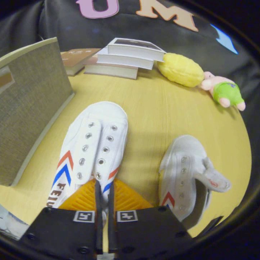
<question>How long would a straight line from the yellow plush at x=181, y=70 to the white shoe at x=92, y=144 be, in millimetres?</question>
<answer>351 mm</answer>
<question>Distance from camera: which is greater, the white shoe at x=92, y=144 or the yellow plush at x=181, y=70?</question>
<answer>The yellow plush</answer>
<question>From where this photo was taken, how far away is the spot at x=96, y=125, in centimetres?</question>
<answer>14.9 cm</answer>
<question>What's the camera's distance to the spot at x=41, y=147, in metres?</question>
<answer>0.166 m</answer>
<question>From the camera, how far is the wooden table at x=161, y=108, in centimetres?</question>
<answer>27.1 cm</answer>
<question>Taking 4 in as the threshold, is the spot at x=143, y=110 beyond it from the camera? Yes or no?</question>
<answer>Yes</answer>
